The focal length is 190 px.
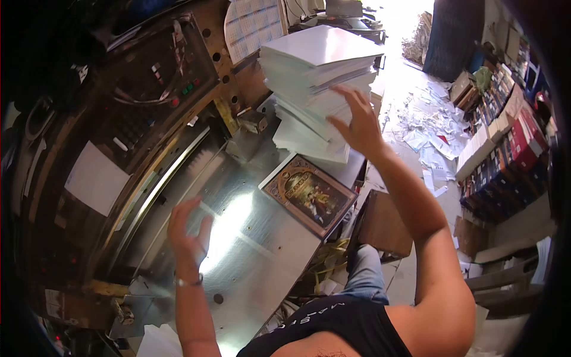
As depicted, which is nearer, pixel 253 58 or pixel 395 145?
pixel 253 58

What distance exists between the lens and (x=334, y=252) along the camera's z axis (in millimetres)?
1200

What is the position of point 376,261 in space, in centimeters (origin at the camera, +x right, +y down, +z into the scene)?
(37.3, 32.1, 59.4)

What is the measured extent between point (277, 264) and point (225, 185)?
1.921 feet

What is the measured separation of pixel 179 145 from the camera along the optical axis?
578mm

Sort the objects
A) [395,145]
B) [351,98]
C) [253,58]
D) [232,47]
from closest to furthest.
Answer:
1. [351,98]
2. [232,47]
3. [253,58]
4. [395,145]

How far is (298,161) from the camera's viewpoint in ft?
2.324

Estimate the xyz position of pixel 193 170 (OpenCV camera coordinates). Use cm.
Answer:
(-49.4, -4.6, 96.1)

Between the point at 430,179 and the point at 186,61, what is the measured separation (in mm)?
1812

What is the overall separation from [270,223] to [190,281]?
1.253 ft

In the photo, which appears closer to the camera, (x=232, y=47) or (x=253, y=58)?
(x=232, y=47)

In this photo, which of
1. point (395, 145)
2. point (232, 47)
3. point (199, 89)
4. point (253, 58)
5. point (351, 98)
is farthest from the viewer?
point (395, 145)

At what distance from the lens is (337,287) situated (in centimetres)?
106.6

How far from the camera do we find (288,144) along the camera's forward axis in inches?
28.91

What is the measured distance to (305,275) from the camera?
1.150 meters

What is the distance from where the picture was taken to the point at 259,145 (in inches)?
30.79

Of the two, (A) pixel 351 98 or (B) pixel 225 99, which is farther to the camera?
(B) pixel 225 99

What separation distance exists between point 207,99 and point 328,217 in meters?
0.542

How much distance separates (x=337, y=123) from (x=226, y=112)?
0.435 m

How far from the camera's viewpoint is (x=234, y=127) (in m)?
0.679

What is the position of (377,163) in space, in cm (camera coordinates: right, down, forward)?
(19.4, -3.0, 33.1)

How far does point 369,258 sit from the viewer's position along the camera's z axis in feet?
1.996

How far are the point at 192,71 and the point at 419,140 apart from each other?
190.3 centimetres
